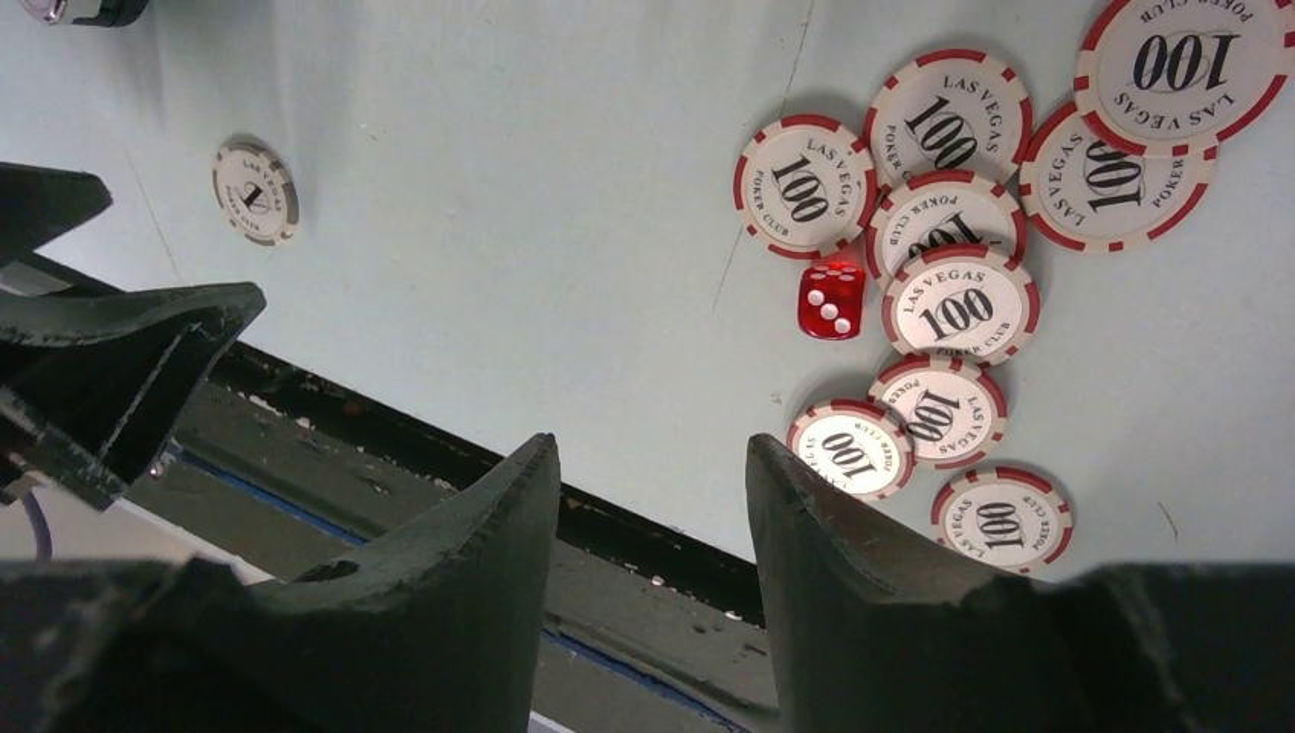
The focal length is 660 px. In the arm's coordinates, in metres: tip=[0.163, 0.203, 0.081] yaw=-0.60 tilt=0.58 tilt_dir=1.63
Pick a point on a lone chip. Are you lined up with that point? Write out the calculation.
Lone chip: pixel (254, 193)
Where the gripper would land: (738, 330)
Error right in the image ≈ -0.197 m
Error up in the image ≈ 0.035 m
Image right, in the arm's axes = (cos(yaw), sin(yaw)) = (cos(-0.60), sin(-0.60)) = (0.825, -0.565)
Image up, in the arm's axes = (-sin(yaw), cos(yaw)) = (0.565, 0.825)
Move = error right * image right + error up * image up = -0.197 * (0.825, -0.565) + 0.035 * (0.565, 0.825) = (-0.143, 0.140) m
Target = tip + move = (0.163, 0.203) + (-0.143, 0.140) = (0.020, 0.343) m
Length of the move = sqrt((-0.143)^2 + 0.140^2) = 0.200 m
Lined up (within 0.02 m)? 0.200 >= 0.02, so no
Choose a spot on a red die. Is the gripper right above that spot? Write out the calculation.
Red die: pixel (833, 298)
Where the gripper would land: (738, 330)
Error right in the image ≈ 0.030 m
Error up in the image ≈ 0.020 m
Image right, in the arm's axes = (cos(yaw), sin(yaw)) = (cos(-0.60), sin(-0.60)) = (0.825, -0.565)
Image up, in the arm's axes = (-sin(yaw), cos(yaw)) = (0.565, 0.825)
Move = error right * image right + error up * image up = 0.030 * (0.825, -0.565) + 0.020 * (0.565, 0.825) = (0.036, 0.000) m
Target = tip + move = (0.163, 0.203) + (0.036, 0.000) = (0.199, 0.203) m
Length of the move = sqrt(0.036^2 + 0.000^2) = 0.036 m
Lined up (within 0.02 m)? 0.036 >= 0.02, so no
